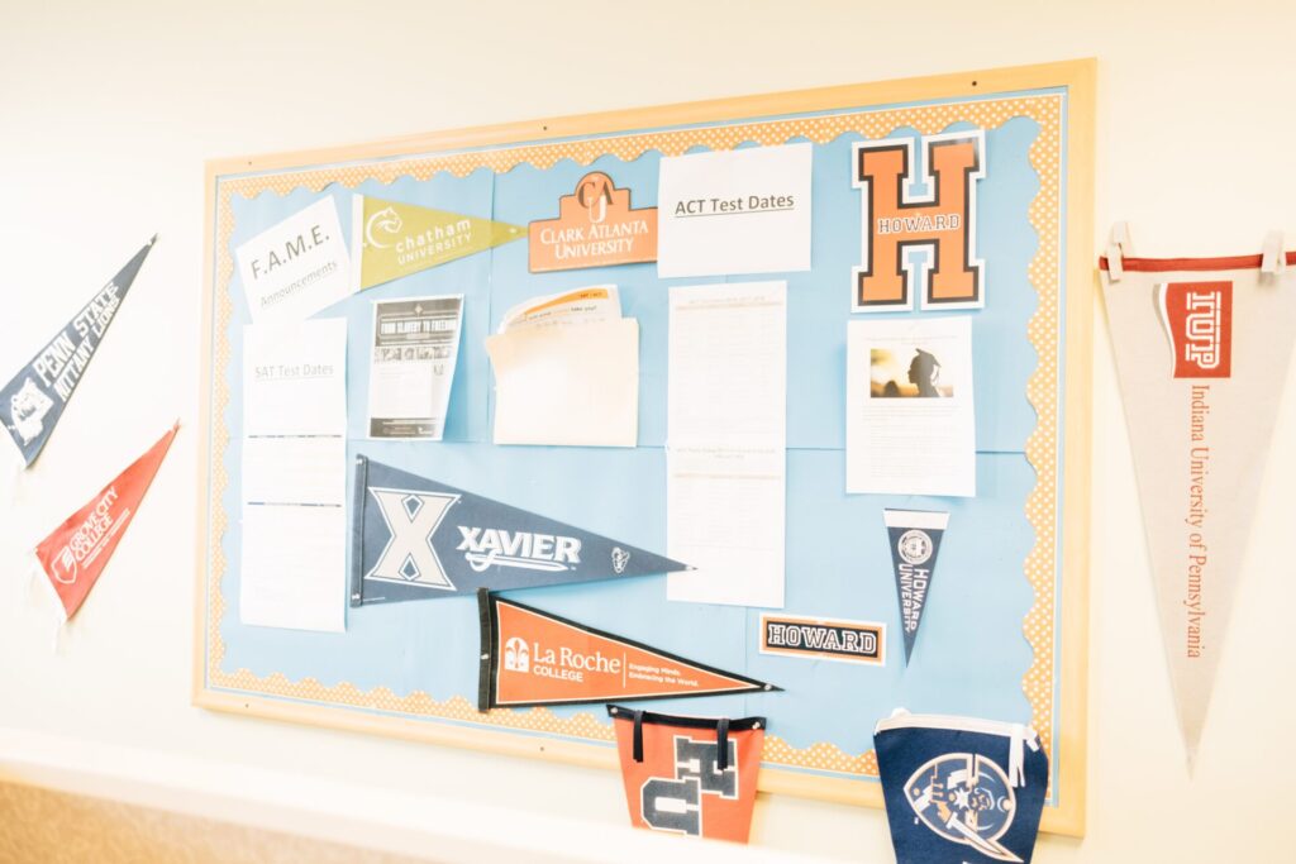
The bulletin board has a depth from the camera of 6.9 feet.
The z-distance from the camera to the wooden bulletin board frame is 6.8 feet.
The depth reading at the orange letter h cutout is 6.3 feet.
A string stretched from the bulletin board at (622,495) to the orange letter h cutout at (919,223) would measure 2.4 feet.
